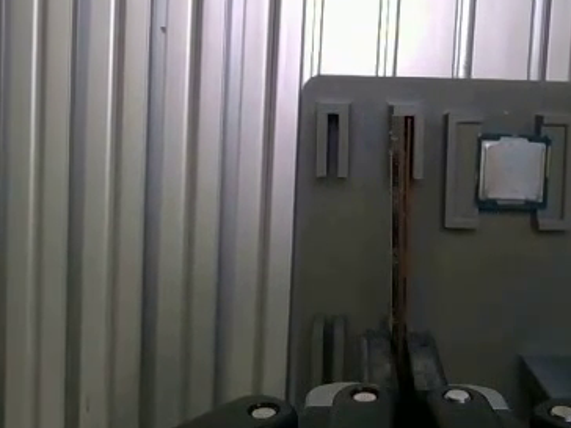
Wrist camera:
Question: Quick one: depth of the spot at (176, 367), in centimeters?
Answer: Approx. 34.6 cm

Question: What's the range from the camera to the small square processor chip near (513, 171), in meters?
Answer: Approx. 0.295 m

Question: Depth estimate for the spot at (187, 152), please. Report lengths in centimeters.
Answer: Approx. 32.7 cm

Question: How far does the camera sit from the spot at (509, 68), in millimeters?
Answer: Approx. 305 mm

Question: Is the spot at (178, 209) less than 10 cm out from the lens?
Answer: No

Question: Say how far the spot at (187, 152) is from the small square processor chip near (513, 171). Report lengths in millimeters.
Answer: Approx. 166 mm

